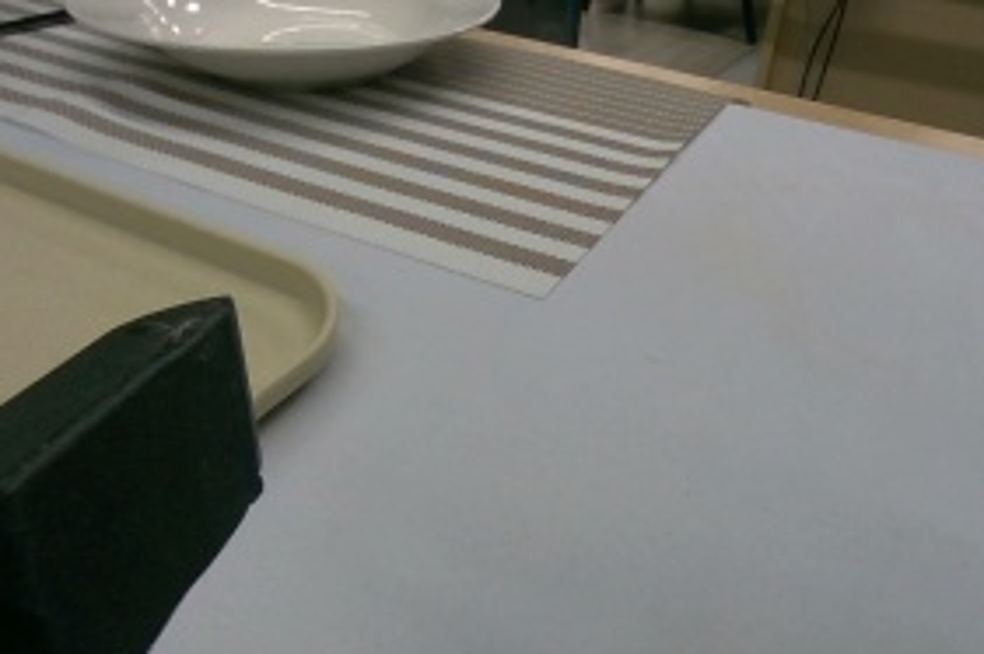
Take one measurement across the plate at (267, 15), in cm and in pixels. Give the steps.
Real size ≈ 18.6 cm
Opposite edges: (78, 19), (488, 19)
Size in the image = 488 - 78 = 410 px
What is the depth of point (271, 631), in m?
0.146
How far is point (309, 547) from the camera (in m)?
0.162
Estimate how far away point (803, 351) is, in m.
0.230
